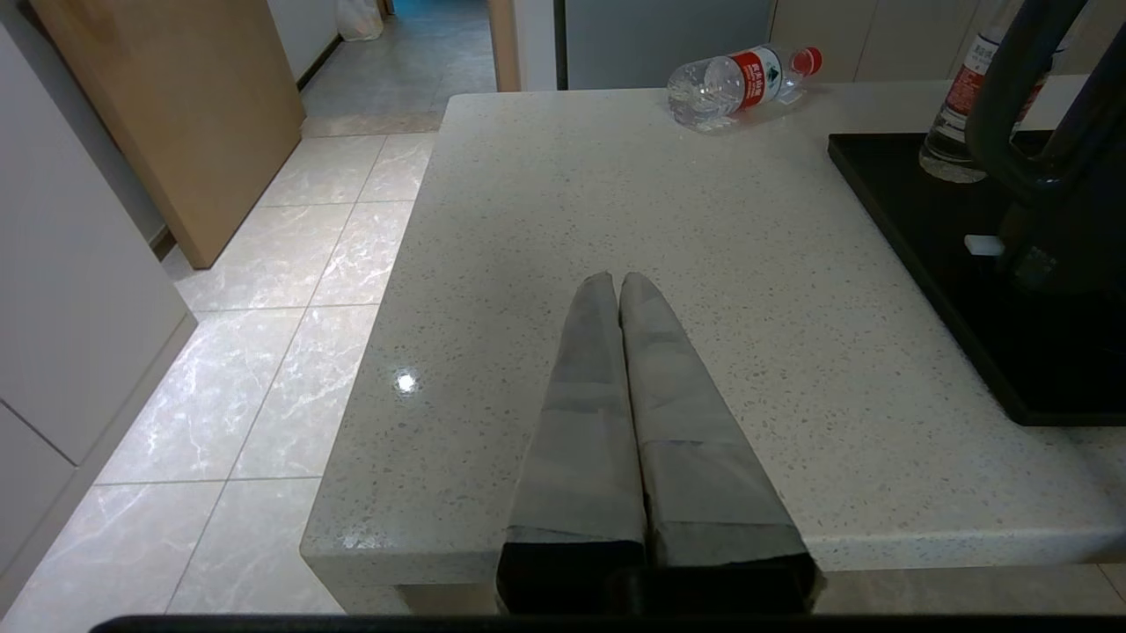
How far away from the viewer does the bottle at pixel column 721, row 84 sit? Use a full sentence.
Answer:
From where the picture was taken, the bottle at pixel column 721, row 84 is about 0.654 metres away.
Determine whether the bottle at pixel column 721, row 84 is wider than 0.03 metres. (yes/no)
Answer:
yes
